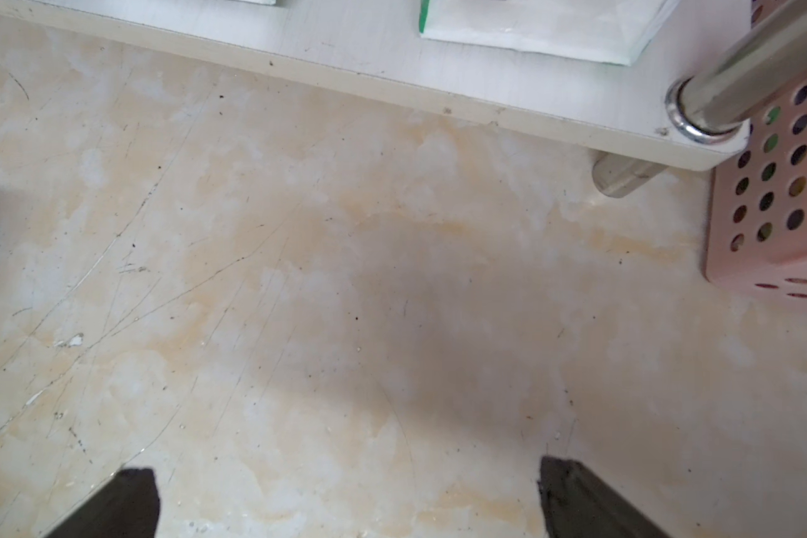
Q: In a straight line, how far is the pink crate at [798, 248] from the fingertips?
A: 211 mm
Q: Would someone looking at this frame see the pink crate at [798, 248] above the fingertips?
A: yes
